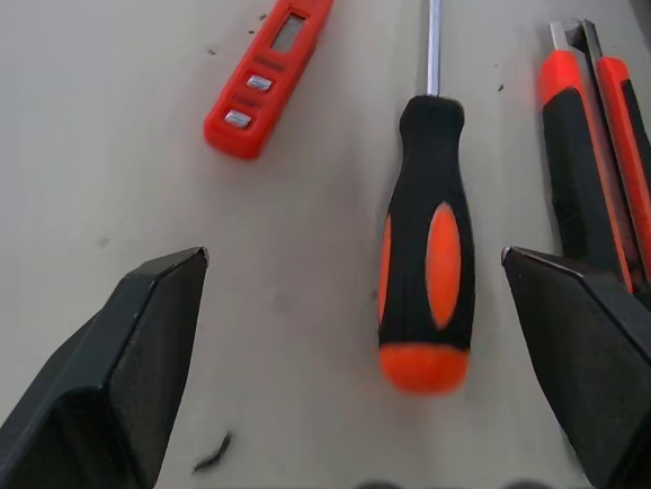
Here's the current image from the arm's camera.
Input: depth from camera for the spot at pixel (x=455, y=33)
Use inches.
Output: About 6.5 inches.
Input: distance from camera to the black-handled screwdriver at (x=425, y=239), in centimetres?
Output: Roughly 11.4 centimetres from the viewpoint.
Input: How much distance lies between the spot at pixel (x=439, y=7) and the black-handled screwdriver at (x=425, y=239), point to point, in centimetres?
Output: I'd say 10.6 centimetres.
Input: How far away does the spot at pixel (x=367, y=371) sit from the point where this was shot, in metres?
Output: It's roughly 0.122 metres from the lens.
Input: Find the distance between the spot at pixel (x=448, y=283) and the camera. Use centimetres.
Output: Close to 11.0 centimetres.
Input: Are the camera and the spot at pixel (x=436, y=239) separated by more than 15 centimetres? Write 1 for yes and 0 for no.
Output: 0
